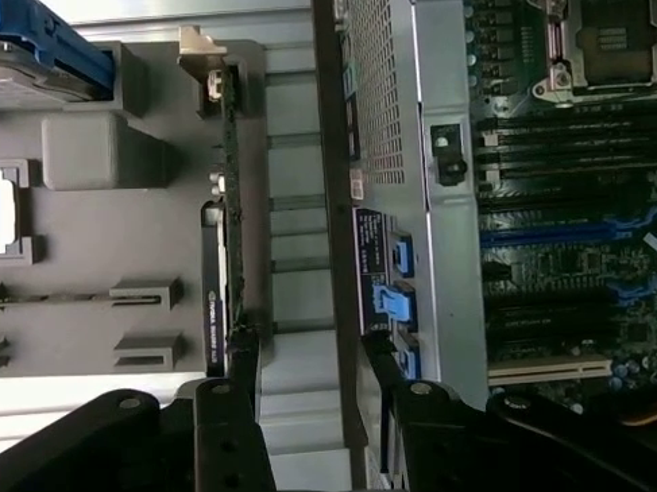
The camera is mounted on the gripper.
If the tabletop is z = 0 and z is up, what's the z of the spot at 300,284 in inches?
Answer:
0.0 inches
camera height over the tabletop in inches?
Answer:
13.3 inches
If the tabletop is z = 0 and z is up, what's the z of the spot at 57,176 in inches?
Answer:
5.8 inches
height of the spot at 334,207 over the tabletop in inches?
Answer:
0.6 inches
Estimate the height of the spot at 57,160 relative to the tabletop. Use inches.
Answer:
5.8 inches
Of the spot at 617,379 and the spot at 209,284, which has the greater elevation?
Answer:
the spot at 209,284
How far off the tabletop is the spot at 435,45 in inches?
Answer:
6.6 inches
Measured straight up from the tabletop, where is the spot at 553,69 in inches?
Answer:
0.8 inches
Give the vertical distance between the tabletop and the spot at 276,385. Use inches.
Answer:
0.0 inches
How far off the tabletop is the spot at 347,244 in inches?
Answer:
0.6 inches
